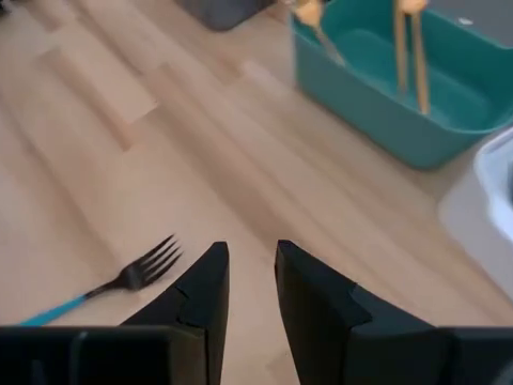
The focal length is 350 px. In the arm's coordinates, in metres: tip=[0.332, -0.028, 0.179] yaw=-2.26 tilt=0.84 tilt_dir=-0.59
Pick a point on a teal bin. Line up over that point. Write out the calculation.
Teal bin: at (490, 78)
Going straight down, the gripper lands at: (263, 325)
Offset right in the image ≈ 0.229 m
Offset up in the image ≈ 0.216 m
Image right, in the arm's axes = (cos(yaw), sin(yaw)) = (cos(-2.26), sin(-2.26)) = (-0.636, -0.772)
Image up, in the arm's axes = (-sin(yaw), cos(yaw)) = (0.772, -0.636)
Move = offset right · image right + offset up · image up = 0.229 · (-0.636, -0.772) + 0.216 · (0.772, -0.636) = (0.021, -0.314) m
Target = tip + move = (0.332, -0.028) + (0.021, -0.314) = (0.353, -0.342) m
Distance to move = √(0.021² + (-0.314)²) = 0.315 m
Already lined up (within 0.02 m)? 0.315 ≥ 0.02, so no
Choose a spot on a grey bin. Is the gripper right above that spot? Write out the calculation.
Grey bin: at (223, 19)
Going straight down, the gripper lands at: (263, 325)
Offset right in the image ≈ -0.029 m
Offset up in the image ≈ 0.358 m
Image right, in the arm's axes = (cos(yaw), sin(yaw)) = (cos(-2.26), sin(-2.26)) = (-0.636, -0.772)
Image up, in the arm's axes = (-sin(yaw), cos(yaw)) = (0.772, -0.636)
Move = offset right · image right + offset up · image up = -0.029 · (-0.636, -0.772) + 0.358 · (0.772, -0.636) = (0.295, -0.205) m
Target = tip + move = (0.332, -0.028) + (0.295, -0.205) = (0.627, -0.233) m
Distance to move = √(0.295² + (-0.205)²) = 0.359 m
Lined up (within 0.02 m)? 0.359 ≥ 0.02, so no
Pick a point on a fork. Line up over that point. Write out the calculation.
Fork: at (151, 266)
Going straight down, the gripper lands at: (263, 325)
Offset right in the image ≈ -0.096 m
Offset up in the image ≈ 0.049 m
Image right, in the arm's axes = (cos(yaw), sin(yaw)) = (cos(-2.26), sin(-2.26)) = (-0.636, -0.772)
Image up, in the arm's axes = (-sin(yaw), cos(yaw)) = (0.772, -0.636)
Move = offset right · image right + offset up · image up = -0.096 · (-0.636, -0.772) + 0.049 · (0.772, -0.636) = (0.099, 0.043) m
Target = tip + move = (0.332, -0.028) + (0.099, 0.043) = (0.431, 0.015) m
Distance to move = √(0.099² + 0.043²) = 0.108 m
Already lined up (within 0.02 m)? 0.108 ≥ 0.02, so no
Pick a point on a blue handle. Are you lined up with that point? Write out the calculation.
Blue handle: at (48, 316)
Going straight down, the gripper lands at: (263, 325)
Offset right in the image ≈ -0.180 m
Offset up in the image ≈ 0.008 m
Image right, in the arm's axes = (cos(yaw), sin(yaw)) = (cos(-2.26), sin(-2.26)) = (-0.636, -0.772)
Image up, in the arm's axes = (-sin(yaw), cos(yaw)) = (0.772, -0.636)
Move = offset right · image right + offset up · image up = -0.180 · (-0.636, -0.772) + 0.008 · (0.772, -0.636) = (0.121, 0.134) m
Target = tip + move = (0.332, -0.028) + (0.121, 0.134) = (0.453, 0.106) m
Distance to move = √(0.121² + 0.134²) = 0.181 m
Lined up (within 0.02 m)? 0.181 ≥ 0.02, so no
